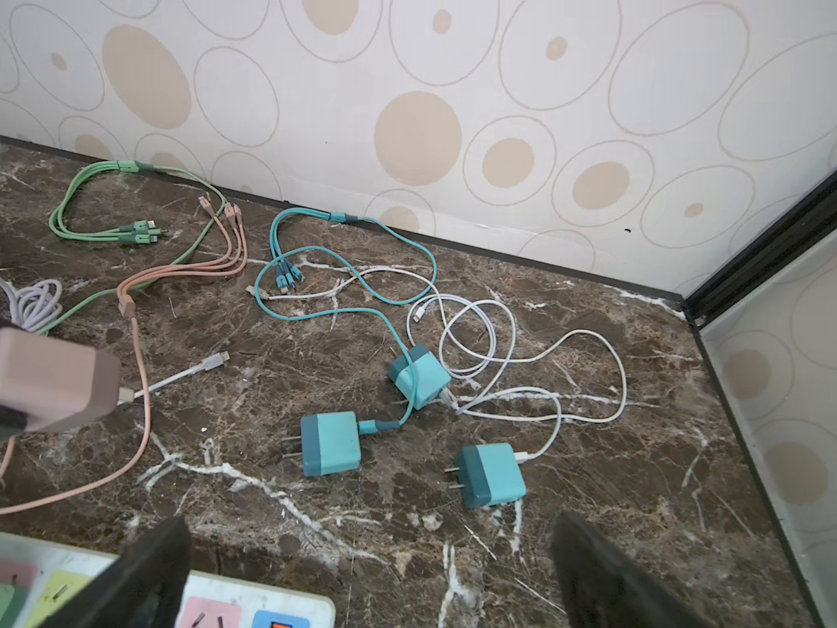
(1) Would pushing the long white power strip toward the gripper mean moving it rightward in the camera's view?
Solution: yes
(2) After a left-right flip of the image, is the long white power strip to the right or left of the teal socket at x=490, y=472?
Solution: right
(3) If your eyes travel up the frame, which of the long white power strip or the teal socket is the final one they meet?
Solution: the teal socket
